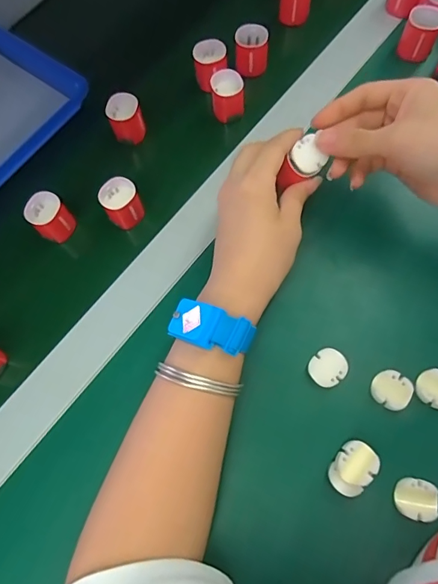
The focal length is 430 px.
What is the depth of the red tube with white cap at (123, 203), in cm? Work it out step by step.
Opposite edges: (108, 179), (137, 224)
Physical span: about 4.6 cm
Span in the image = sqrt((137 - 108)^2 + (224 - 179)^2) = 54 px
Depth = focal length * physical span / span in the image = 430 * 4.6 / 54 = 36.6 cm
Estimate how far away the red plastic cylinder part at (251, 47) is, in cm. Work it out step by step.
Opposite edges: (252, 23), (252, 77)
Physical span: about 5.2 cm
Span in the image = 77 - 23 = 54 px
Depth = focal length * physical span / span in the image = 430 * 5.2 / 54 = 41.4 cm
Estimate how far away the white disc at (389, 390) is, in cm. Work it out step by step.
Opposite edges: (373, 378), (409, 402)
Physical span: about 3.1 cm
Span in the image = sqrt((409 - 373)^2 + (402 - 378)^2) = 43 px
Depth = focal length * physical span / span in the image = 430 * 3.1 / 43 = 31.0 cm
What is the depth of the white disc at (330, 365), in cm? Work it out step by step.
Opposite edges: (313, 381), (342, 354)
Physical span: about 2.9 cm
Span in the image = sqrt((342 - 313)^2 + (381 - 354)^2) = 40 px
Depth = focal length * physical span / span in the image = 430 * 2.9 / 40 = 31.2 cm
